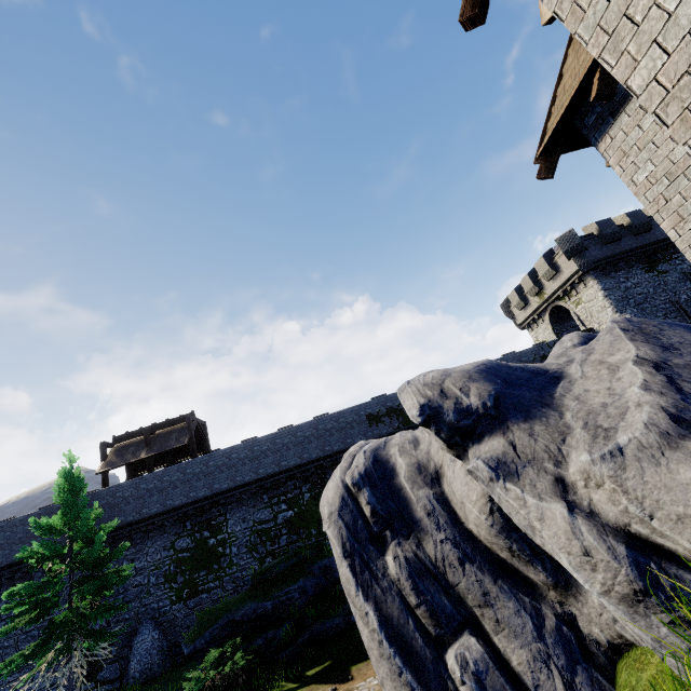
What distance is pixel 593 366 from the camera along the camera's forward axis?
359cm

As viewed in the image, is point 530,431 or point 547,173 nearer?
point 530,431

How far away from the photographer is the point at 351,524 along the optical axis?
435 cm

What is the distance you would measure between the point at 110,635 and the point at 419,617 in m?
18.6

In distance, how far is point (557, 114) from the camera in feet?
21.6

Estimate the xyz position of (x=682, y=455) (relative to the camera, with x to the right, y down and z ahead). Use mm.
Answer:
(2024, 657, 2072)

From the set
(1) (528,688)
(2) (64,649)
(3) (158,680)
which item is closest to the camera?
(1) (528,688)

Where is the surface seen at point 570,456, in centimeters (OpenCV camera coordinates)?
(173, 85, 265)

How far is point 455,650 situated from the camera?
3100mm

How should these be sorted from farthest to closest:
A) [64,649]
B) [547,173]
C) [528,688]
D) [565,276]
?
[565,276], [64,649], [547,173], [528,688]

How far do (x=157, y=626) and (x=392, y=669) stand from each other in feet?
78.6

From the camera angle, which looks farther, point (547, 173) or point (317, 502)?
point (317, 502)

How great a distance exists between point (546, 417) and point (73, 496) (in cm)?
2006

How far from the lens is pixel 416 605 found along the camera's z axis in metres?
3.50

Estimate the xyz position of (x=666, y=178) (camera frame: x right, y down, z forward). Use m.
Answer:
(5.08, -2.64, 5.47)

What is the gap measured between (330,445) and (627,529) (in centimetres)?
2183

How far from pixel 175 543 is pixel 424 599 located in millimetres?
23448

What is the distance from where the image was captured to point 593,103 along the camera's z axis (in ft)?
20.4

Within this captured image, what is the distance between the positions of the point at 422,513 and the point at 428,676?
137 centimetres

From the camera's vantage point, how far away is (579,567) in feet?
7.25

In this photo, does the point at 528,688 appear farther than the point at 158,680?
No

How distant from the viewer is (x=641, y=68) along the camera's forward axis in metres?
2.71

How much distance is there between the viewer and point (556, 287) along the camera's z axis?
1091 inches
